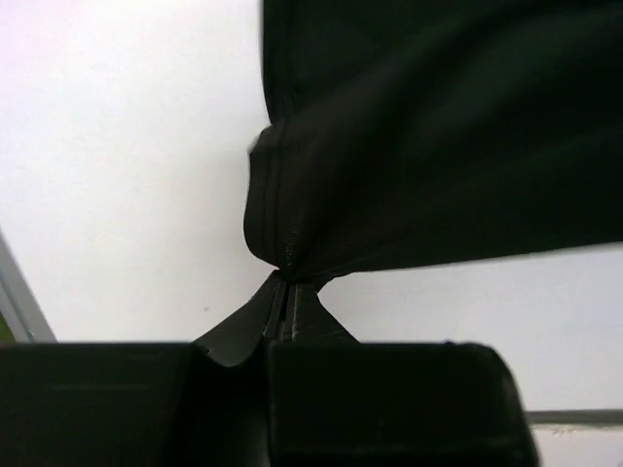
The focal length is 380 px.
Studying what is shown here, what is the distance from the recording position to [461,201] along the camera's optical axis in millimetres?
226

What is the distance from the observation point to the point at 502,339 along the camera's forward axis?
306 millimetres

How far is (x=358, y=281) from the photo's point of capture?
0.962 ft

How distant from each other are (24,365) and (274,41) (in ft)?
0.742

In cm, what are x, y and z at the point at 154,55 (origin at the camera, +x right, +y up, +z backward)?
(-9.2, 11.1, -23.2)

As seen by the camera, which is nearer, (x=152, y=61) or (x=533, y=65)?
(x=533, y=65)

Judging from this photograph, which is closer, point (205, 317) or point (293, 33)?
point (293, 33)

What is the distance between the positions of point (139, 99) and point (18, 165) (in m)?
0.111

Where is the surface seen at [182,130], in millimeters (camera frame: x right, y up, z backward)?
(-80, 70, -252)

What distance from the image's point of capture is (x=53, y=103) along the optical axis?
9.88 inches

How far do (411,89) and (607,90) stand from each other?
0.352 ft

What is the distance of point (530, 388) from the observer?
32.8 centimetres

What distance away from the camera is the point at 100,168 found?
0.270 meters

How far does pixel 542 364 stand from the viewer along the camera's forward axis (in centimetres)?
31.4

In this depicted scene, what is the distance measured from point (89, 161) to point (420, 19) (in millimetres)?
233

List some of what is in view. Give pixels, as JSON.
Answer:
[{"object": "pinched hem", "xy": [286, 255]}]

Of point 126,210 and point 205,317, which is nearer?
point 126,210

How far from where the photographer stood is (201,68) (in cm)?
23.3
